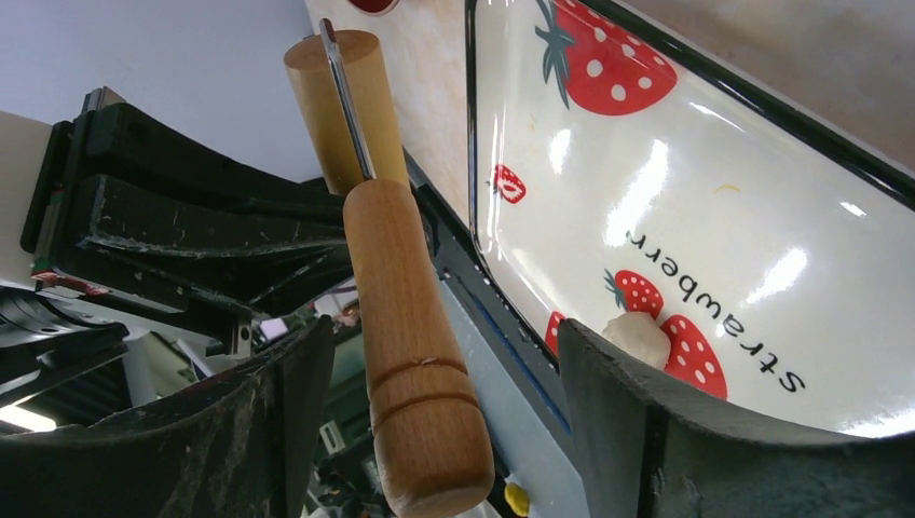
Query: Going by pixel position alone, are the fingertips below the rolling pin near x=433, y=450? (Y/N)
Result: N
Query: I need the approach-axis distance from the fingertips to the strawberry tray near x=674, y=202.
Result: About 0.070 m
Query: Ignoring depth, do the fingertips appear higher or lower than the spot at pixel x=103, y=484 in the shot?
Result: Higher
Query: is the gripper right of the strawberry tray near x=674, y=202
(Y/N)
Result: N
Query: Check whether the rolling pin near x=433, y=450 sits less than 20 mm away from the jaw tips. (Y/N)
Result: N
